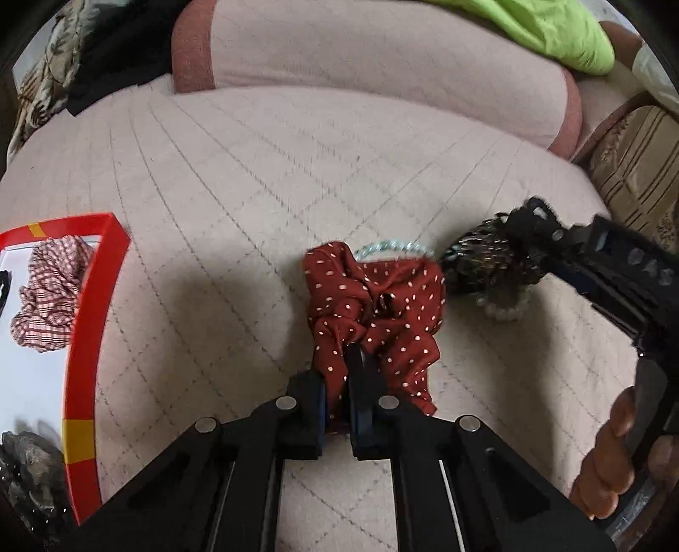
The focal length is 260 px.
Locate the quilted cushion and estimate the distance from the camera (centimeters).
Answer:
[238,178], 17.6 centimeters

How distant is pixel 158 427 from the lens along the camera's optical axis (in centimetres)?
9.8

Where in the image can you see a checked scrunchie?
(49, 297)

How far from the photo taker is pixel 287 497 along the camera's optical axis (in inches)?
3.72

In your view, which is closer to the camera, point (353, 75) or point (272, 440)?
point (272, 440)

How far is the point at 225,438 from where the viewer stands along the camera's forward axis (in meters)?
0.064

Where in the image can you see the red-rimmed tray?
[91,323]

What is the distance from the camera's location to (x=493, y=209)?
202 millimetres

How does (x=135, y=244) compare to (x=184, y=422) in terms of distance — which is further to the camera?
(x=135, y=244)

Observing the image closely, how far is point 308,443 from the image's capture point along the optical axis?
0.064 meters

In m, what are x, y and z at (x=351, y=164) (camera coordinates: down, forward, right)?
(-0.097, 0.197, 0.011)

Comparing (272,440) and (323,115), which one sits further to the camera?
(323,115)

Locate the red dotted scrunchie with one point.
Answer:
(378, 306)

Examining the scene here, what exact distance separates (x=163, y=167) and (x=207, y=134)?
57 mm

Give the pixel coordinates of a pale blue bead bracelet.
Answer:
[393,247]

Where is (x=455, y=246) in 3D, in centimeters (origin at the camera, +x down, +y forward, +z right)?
(-2.4, 15.0, 7.3)

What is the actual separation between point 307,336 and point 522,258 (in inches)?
5.24

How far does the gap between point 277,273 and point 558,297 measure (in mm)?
234

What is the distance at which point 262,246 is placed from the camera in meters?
0.153

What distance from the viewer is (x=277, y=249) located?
154 mm

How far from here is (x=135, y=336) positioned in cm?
11.6

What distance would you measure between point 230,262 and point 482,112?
1.447 feet
